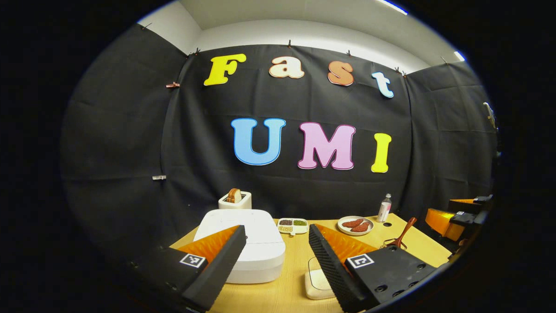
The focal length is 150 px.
Would you say pixel [163, 125] sits under 200 cm away from the camera?

yes

What is the Euclidean distance between pixel [285, 184] and pixel [385, 234]? (Unit: cm)

65.4

Between pixel [276, 48] and pixel [385, 234], which is further from where the shot was taken?

pixel [276, 48]

